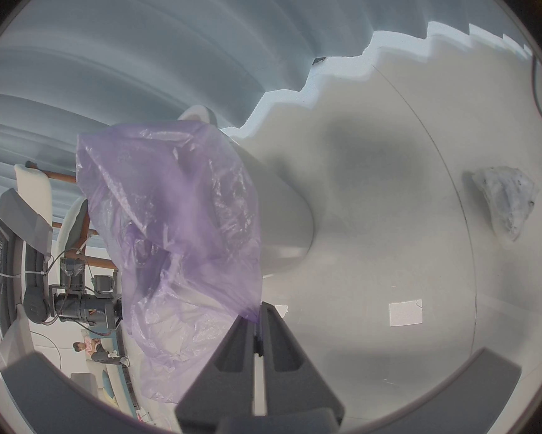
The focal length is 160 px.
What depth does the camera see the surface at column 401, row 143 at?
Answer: 22 centimeters
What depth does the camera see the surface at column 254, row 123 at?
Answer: 45 centimeters
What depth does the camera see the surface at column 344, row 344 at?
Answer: 21 centimeters
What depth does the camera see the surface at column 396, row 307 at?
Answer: 18 centimeters
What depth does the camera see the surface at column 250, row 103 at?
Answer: 44 centimeters
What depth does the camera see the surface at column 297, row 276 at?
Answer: 29 centimeters
